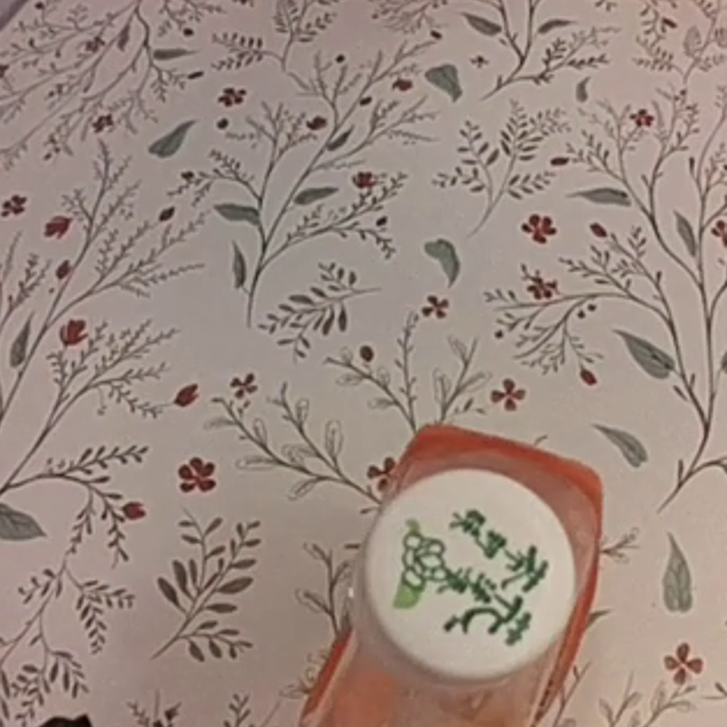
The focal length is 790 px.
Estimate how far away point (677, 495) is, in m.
0.310
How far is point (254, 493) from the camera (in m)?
0.316
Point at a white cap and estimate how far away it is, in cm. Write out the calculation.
Position in the image: (465, 591)
Edges: (372, 528), (565, 625)
Apparent size = √((565 - 372)² + (625 - 528)²) = 216 px
Physical size ≈ 2.9 cm
Depth = focal length · physical size / apparent size = 790 · 2.9 / 216 = 10.6 cm
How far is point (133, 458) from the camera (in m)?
0.325
